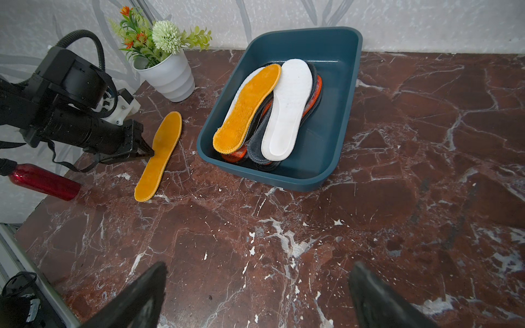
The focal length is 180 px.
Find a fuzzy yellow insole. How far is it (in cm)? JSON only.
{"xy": [170, 129], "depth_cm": 48.4}
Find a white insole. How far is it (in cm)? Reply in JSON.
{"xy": [292, 89], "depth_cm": 37.2}
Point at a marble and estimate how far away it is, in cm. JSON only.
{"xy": [416, 207], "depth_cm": 27.0}
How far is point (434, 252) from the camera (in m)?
0.24
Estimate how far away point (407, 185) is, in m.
0.29
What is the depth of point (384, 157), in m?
0.32
